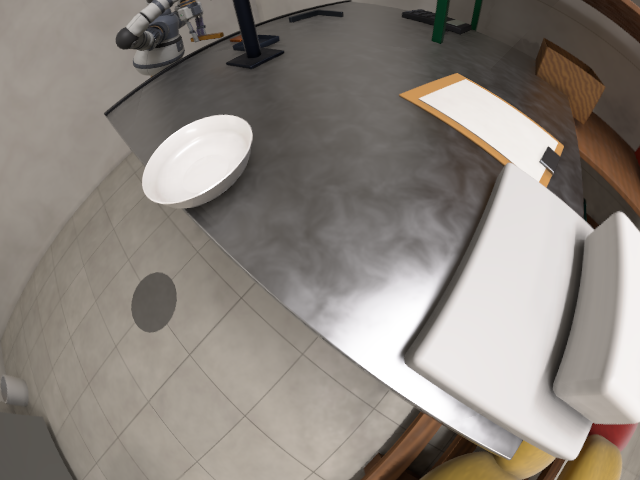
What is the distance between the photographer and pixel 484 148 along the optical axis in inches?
14.94

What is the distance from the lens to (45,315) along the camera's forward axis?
1139 mm

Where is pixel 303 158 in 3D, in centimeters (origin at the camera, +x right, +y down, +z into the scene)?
(-2.7, -13.1, 39.2)

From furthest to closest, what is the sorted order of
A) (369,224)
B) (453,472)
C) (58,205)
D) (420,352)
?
(58,205) → (453,472) → (369,224) → (420,352)

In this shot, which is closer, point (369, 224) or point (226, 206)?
point (369, 224)

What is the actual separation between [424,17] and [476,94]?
2.687 feet

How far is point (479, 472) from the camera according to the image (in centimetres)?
38.9

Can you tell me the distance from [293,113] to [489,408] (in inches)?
21.72

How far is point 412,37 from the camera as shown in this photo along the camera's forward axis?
70.4 centimetres

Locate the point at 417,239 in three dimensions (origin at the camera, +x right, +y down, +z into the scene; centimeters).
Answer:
(12.6, -0.1, 31.0)

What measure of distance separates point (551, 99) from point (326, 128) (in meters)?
0.849

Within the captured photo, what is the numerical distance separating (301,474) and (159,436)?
74.0cm

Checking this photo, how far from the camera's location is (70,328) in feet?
3.597

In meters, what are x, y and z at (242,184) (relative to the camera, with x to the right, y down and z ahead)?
(-0.121, -0.087, 0.377)

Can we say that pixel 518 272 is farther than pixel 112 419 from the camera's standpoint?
No

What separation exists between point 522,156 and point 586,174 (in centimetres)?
174.2

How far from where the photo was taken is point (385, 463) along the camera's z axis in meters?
0.668

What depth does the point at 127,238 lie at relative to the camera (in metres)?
1.402

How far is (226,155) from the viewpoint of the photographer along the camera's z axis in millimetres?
403

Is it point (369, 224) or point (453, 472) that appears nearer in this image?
point (369, 224)

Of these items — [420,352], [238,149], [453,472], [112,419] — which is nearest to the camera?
[420,352]

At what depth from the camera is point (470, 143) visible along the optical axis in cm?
39.3

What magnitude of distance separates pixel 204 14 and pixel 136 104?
1978 millimetres
